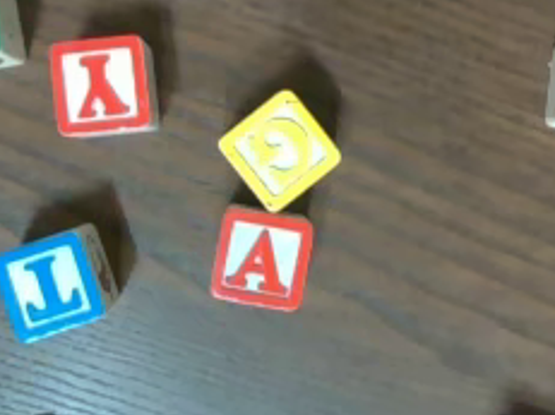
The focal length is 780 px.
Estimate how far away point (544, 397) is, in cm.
29.2
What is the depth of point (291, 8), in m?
0.285
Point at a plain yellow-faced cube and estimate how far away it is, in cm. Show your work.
Pixel: (277, 147)
Endpoints: (243, 179), (317, 122)
Apparent size = √((317 − 243)² + (179 − 122)²) = 93 px
Physical size ≈ 3.1 cm
Distance = focal length × physical size / apparent size = 780 × 3.1 / 93 = 26.0 cm
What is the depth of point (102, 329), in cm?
28.7
